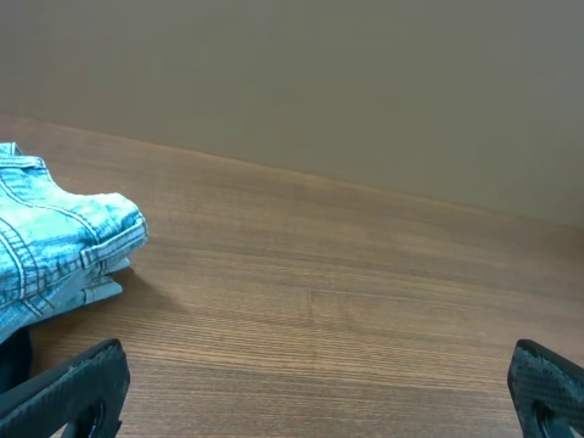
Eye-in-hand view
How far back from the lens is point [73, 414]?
Roughly 0.079 meters.
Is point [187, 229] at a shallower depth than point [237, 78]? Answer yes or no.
Yes.
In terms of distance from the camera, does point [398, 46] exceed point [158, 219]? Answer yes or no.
Yes.
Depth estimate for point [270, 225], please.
Roughly 0.472 meters.
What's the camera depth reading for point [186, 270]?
Roughly 0.374 meters.
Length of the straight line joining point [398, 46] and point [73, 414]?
Roughly 0.547 meters.
